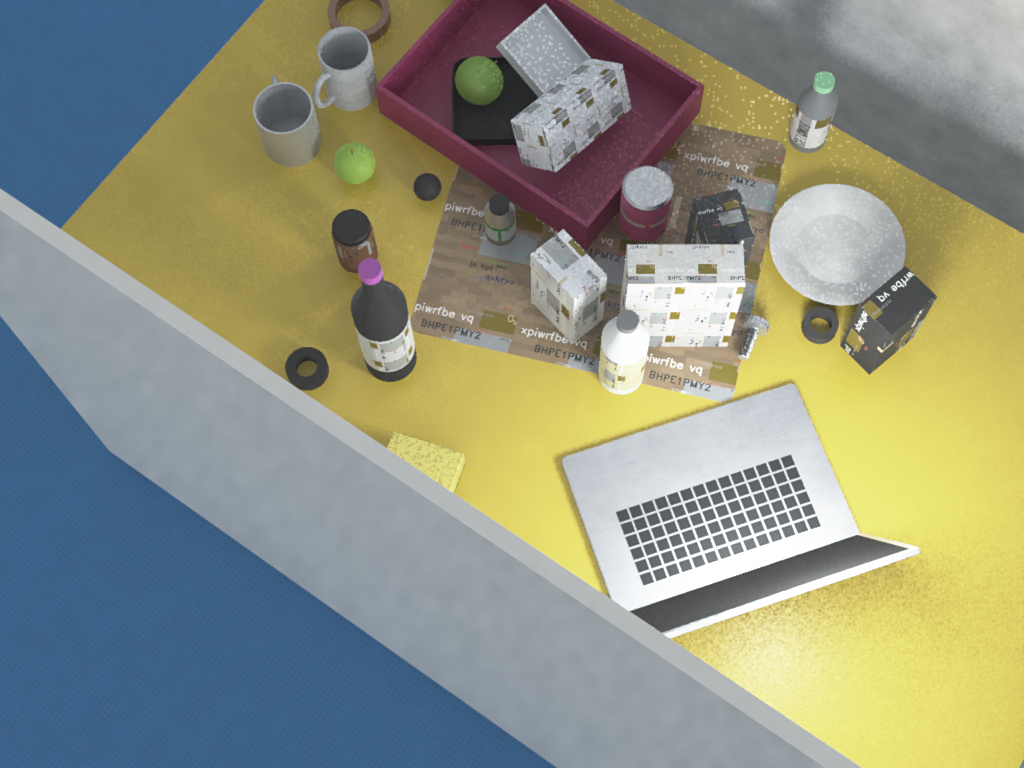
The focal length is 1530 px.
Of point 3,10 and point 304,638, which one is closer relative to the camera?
point 304,638

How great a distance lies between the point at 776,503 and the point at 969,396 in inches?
13.09

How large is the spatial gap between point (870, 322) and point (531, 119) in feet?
1.868

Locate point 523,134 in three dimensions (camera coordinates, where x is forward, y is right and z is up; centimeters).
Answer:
(225.2, 1.7, 36.7)

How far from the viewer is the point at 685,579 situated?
6.908ft

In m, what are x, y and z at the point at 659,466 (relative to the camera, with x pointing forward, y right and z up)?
(2.166, 0.208, -0.117)

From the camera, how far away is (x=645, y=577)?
6.911 ft

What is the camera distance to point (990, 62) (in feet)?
7.617

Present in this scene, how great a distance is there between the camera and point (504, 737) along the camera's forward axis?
2.729 metres

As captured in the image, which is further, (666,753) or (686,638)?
(686,638)

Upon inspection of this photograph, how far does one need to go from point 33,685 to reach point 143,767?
25.8 cm

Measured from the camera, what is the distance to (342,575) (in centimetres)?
237.9

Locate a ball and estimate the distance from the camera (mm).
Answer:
[427,187], 2303 mm

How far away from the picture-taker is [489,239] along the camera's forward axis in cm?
230.5

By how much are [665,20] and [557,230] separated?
0.652 m

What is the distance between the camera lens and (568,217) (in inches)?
88.56

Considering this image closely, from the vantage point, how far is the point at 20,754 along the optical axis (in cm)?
273.3
